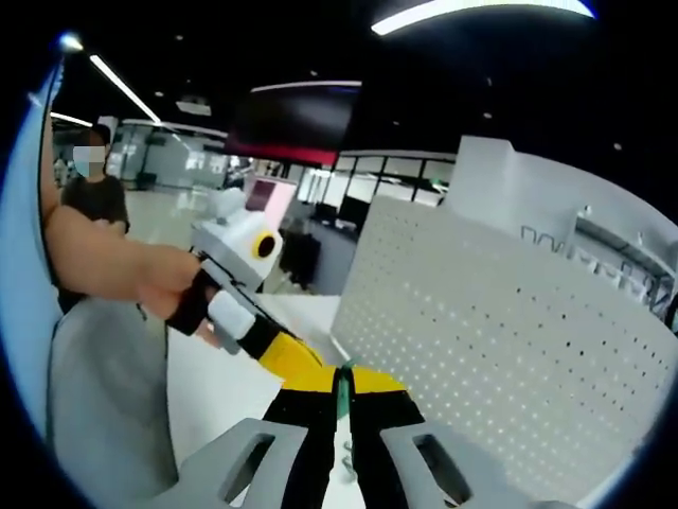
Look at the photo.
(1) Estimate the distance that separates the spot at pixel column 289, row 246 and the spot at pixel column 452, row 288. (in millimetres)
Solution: My estimate is 2773 mm.
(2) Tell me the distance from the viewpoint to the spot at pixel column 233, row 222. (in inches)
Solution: Approximately 7.3 in.
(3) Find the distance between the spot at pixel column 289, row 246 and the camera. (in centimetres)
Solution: The camera is 292.8 cm from the spot at pixel column 289, row 246.
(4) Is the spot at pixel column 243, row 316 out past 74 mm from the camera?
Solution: yes
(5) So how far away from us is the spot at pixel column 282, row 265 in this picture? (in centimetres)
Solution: Approximately 300.0 cm.
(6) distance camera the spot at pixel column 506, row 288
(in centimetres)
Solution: Looks like 23.8 cm.
